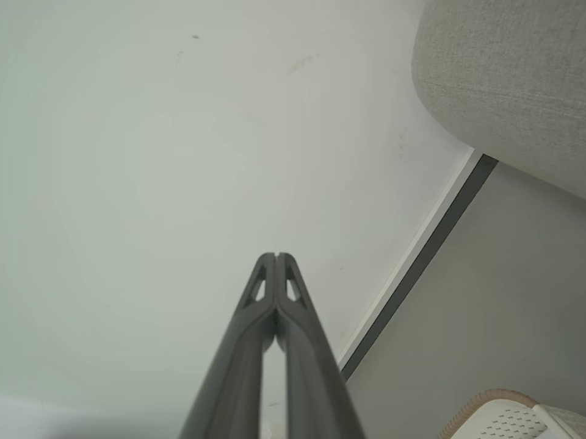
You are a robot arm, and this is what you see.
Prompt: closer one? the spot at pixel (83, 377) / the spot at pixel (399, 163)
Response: spot at pixel (399, 163)

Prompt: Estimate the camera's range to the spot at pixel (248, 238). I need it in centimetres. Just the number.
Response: 61.6

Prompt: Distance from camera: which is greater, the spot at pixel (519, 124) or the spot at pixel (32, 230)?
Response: spot at pixel (32, 230)

